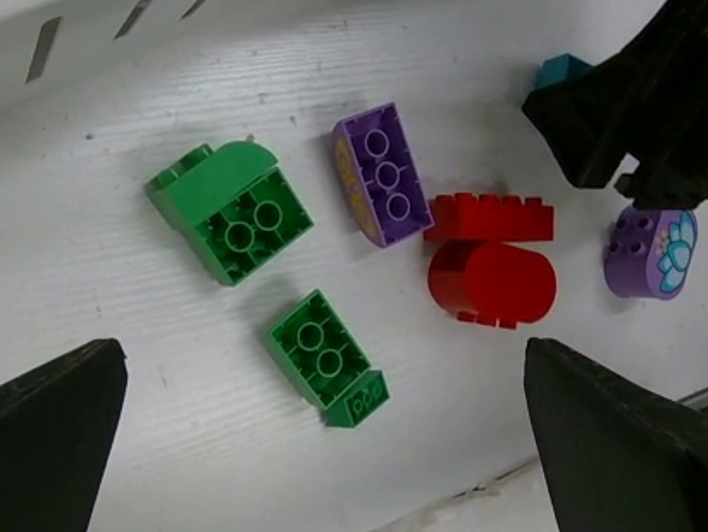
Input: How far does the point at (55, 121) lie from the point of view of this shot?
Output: 0.273 m.
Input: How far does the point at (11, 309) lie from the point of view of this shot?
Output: 0.266 m.
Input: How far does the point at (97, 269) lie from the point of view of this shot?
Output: 0.282 m.
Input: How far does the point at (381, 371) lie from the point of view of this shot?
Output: 0.339 m.
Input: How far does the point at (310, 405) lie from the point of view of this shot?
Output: 0.331 m.
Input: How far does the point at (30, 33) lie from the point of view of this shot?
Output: 0.174 m.
